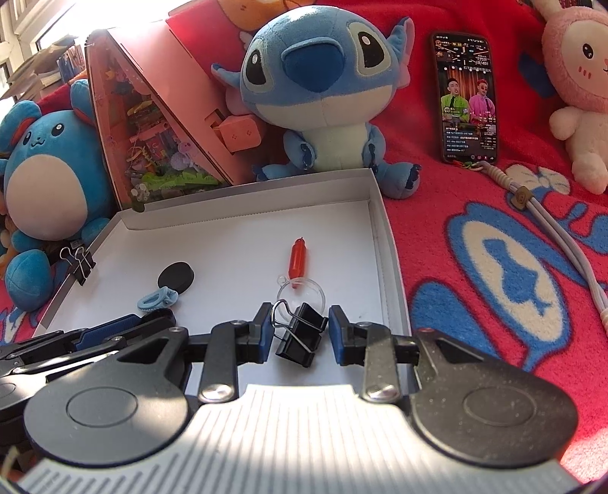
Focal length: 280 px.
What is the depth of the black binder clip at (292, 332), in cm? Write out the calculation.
Physical span ≈ 3.3 cm
Opposite edges: (283, 357), (305, 302)
Apparent span = √((305 − 283)² + (357 − 302)²) = 59 px
Depth = focal length × physical span ÷ apparent span = 280 × 3.3 ÷ 59 = 15.7 cm
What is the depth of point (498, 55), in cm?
22.2
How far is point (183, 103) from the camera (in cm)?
23.2
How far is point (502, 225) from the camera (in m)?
0.198
